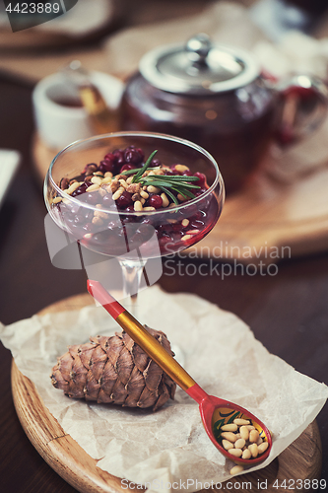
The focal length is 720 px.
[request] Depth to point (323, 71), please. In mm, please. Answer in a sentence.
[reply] Point (323, 71) sits 674 mm from the camera.
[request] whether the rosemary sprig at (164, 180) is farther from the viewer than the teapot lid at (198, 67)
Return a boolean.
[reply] False
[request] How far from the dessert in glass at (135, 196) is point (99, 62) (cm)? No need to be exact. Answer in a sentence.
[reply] Going straight from point (99, 62) to the dessert in glass at (135, 196) covers 46 cm.
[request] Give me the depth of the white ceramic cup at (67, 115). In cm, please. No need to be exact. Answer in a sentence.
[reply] The white ceramic cup at (67, 115) lies at roughly 59 cm from the camera.
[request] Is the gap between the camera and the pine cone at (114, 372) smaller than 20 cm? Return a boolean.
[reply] False
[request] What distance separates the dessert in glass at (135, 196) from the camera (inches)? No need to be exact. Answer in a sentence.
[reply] In this image, the depth of the dessert in glass at (135, 196) is roughly 14 in.
